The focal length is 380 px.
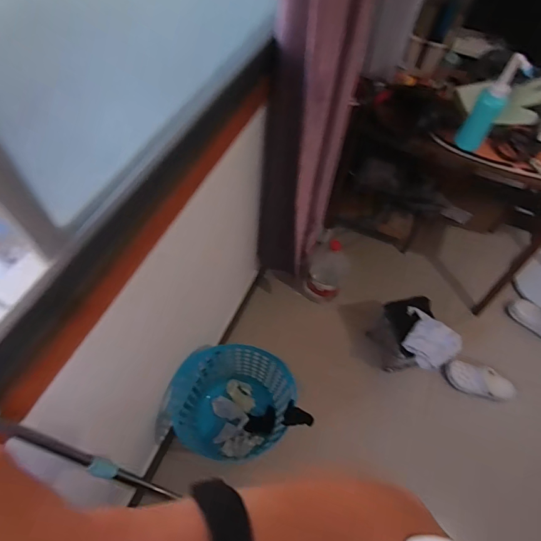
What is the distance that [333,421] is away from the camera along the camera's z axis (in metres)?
1.791

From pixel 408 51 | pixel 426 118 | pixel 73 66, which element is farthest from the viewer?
pixel 408 51

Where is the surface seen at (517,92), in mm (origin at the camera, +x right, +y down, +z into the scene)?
(774, -556, 1184)

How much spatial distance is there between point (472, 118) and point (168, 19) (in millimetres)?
874

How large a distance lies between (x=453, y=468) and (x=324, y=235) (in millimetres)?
1088

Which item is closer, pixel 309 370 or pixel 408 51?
pixel 408 51

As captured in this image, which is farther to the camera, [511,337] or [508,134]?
[511,337]

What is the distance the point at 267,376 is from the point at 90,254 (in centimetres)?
99.9

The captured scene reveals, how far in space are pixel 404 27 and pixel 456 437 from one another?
1525 mm

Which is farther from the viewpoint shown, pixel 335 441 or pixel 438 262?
pixel 438 262

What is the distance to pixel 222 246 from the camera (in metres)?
1.346

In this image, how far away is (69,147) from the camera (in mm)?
506

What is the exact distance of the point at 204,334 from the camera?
140.4 centimetres

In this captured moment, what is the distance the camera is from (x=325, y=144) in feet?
3.440

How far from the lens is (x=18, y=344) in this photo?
48.6 cm

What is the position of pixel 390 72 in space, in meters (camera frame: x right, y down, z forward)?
(0.365, -0.604, 1.152)

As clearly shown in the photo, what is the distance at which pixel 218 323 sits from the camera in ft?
4.742

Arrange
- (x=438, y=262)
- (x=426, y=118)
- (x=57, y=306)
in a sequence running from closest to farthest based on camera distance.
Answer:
(x=57, y=306) < (x=426, y=118) < (x=438, y=262)

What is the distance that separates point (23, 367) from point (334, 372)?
149.2 cm

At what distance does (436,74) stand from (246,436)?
1434 millimetres

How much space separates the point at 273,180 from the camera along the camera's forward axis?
123.7 cm

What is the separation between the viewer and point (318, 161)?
1064 millimetres

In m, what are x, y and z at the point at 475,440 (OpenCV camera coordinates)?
(0.826, 0.685, 1.523)
